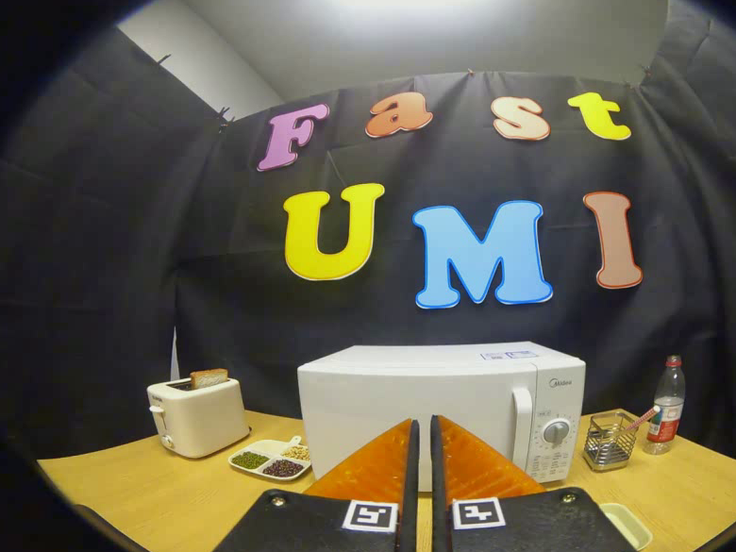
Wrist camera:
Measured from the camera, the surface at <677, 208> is 525 mm away.
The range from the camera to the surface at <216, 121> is 1146 mm.
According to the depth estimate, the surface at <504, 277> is 686 mm from the camera.
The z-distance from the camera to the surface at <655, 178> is 574 mm.
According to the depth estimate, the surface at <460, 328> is 695 mm from the camera.
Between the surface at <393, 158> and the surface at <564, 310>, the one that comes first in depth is the surface at <564, 310>.
